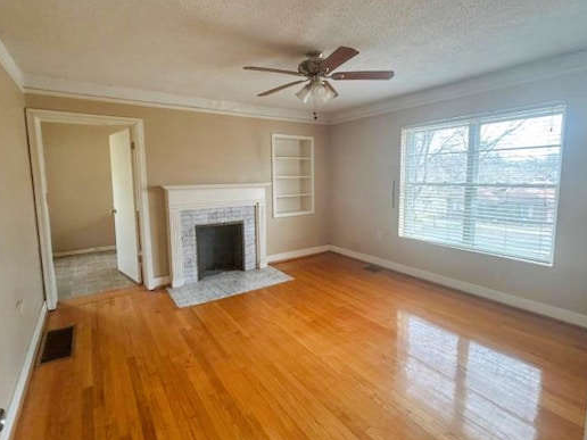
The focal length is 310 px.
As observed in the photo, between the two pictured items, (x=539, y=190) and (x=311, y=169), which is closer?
(x=539, y=190)

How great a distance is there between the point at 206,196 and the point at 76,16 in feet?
7.73

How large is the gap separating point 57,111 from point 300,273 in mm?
3408

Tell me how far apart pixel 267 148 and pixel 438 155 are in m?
2.39

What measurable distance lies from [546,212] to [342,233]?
2.87m

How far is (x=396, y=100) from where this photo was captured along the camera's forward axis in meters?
4.12

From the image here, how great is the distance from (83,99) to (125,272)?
2.30 meters

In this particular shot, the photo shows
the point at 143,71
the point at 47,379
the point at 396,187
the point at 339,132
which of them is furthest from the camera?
the point at 339,132

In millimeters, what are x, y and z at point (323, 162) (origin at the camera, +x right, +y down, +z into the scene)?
(530, -1016, 5391)

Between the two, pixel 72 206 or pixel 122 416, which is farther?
pixel 72 206

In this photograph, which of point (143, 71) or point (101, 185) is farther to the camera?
point (101, 185)

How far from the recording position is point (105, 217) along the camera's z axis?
19.8 feet

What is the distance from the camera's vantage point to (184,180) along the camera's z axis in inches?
160

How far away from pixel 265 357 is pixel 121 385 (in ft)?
3.31

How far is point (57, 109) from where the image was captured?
3.25 metres

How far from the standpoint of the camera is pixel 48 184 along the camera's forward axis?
18.0 feet

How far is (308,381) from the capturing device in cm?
222

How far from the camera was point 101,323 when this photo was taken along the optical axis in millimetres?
3076

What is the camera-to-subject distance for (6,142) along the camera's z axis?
232 centimetres

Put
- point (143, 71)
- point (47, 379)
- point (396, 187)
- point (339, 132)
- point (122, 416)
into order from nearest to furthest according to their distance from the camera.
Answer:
1. point (122, 416)
2. point (47, 379)
3. point (143, 71)
4. point (396, 187)
5. point (339, 132)

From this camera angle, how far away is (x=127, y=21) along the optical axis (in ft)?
6.57

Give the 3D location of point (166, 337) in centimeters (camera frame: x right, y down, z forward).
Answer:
(-112, 103, 282)

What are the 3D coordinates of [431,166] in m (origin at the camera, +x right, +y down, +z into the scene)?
(1.77, -0.69, 3.95)
